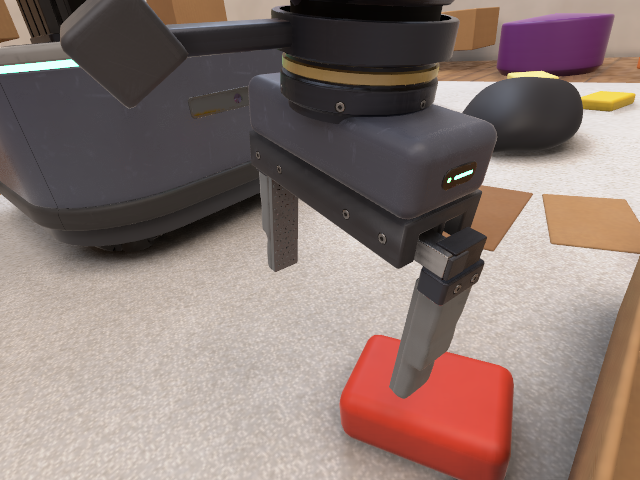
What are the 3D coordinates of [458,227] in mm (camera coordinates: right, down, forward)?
(58, -5, 156)

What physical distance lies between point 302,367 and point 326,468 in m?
0.083

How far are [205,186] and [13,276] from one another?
0.264 meters

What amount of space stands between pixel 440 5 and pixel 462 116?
3.8cm

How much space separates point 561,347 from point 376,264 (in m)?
0.188

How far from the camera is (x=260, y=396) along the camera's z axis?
0.281 meters

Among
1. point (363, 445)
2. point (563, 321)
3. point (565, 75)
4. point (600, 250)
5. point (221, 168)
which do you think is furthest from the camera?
point (565, 75)

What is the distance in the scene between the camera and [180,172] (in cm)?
45.1

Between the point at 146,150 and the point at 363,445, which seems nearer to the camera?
the point at 363,445

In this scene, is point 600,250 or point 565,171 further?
point 565,171

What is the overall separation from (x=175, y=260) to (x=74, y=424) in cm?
22.4

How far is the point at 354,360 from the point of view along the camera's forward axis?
0.304 metres

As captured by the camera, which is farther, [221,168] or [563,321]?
[221,168]

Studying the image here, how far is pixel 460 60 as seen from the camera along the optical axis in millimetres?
2339

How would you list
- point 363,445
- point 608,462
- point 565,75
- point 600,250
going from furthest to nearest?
point 565,75
point 600,250
point 363,445
point 608,462

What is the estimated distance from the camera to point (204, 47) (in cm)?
11.3

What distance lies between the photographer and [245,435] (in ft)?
0.836

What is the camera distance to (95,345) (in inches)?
13.62

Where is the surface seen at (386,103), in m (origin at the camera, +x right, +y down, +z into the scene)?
(0.023, -0.048, 0.131)

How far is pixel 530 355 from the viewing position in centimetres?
29.3

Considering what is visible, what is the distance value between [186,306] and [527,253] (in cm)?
37.3

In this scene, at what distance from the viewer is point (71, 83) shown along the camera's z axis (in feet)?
1.188

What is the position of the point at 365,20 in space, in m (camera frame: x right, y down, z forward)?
(0.014, -0.067, 0.115)
